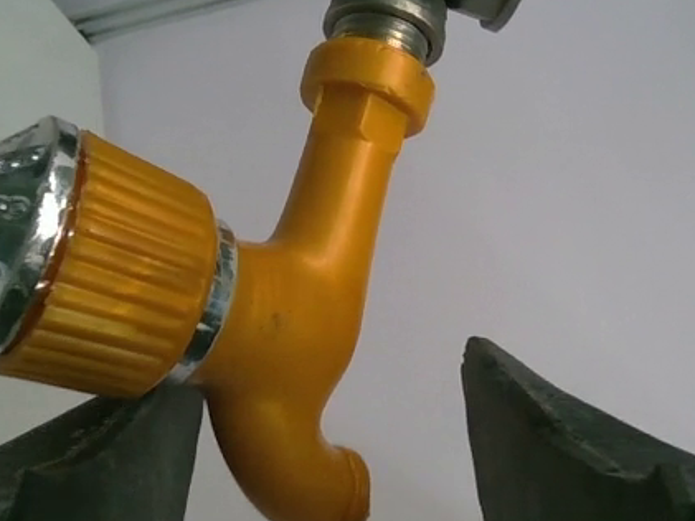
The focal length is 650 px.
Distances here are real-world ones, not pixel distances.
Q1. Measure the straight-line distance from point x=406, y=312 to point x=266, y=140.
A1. 11.5 inches

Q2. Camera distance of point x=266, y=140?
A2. 33.3 inches

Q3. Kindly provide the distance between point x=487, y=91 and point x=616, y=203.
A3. 8.4 inches

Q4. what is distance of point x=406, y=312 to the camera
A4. 30.0 inches

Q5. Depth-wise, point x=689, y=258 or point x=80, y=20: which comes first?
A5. point x=689, y=258

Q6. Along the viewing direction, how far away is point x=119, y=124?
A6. 34.6 inches

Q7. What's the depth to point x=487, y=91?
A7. 32.5 inches

